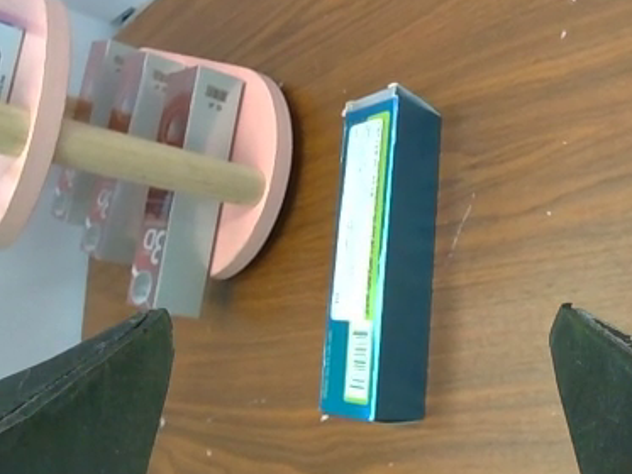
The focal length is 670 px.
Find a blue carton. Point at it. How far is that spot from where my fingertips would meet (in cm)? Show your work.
Where the fingertips would meet: pixel (359, 322), depth ~ 14.9 cm
Blue carton: pixel (383, 249), depth ~ 37.5 cm
Ahead = object depth - fingertip depth = 37.5 - 14.9 = 22.6 cm
Right of the fingertips ~ 1.1 cm
Down from the fingertips ~ -1.4 cm
Total distance = sqrt(ahead**2 + right**2 + down**2) = sqrt(22.6**2 + 1.1**2 + (-1.4)**2) = 22.7 cm
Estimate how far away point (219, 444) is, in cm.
53.7
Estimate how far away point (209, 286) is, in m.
0.585
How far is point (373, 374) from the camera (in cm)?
36.5
